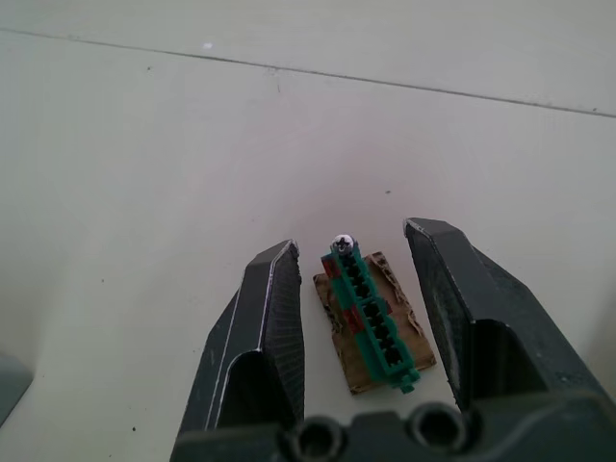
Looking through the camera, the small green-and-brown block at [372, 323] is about 0.099 m away.
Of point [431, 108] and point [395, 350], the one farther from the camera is point [431, 108].
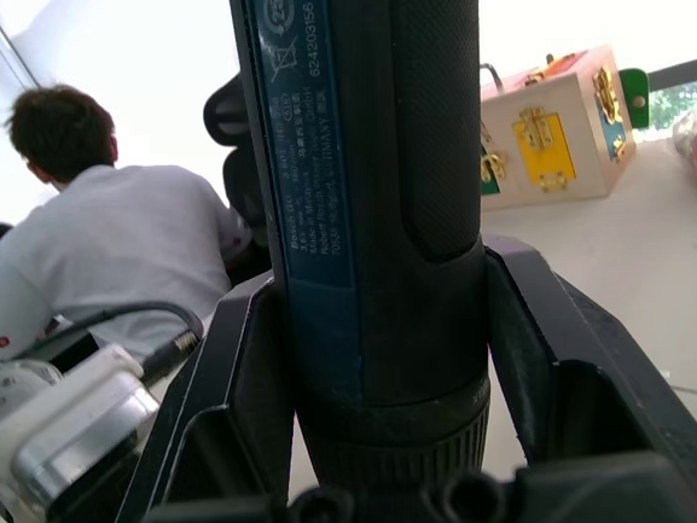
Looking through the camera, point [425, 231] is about 0.067 m away.
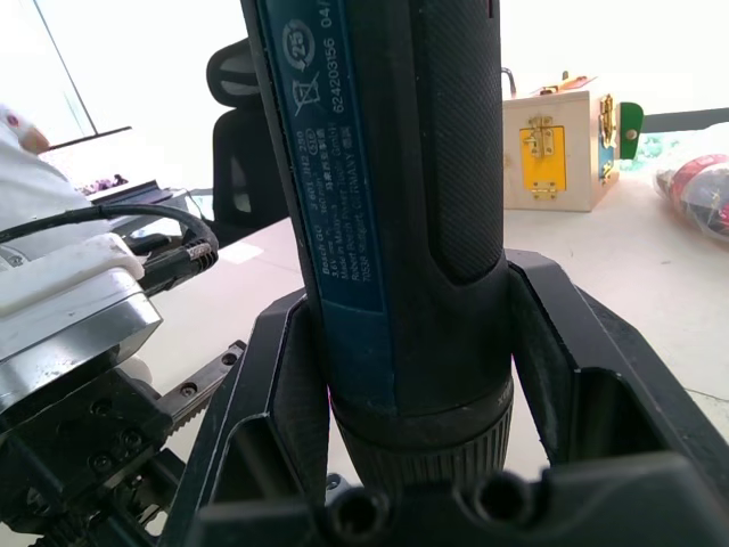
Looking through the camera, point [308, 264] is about 0.073 m away.
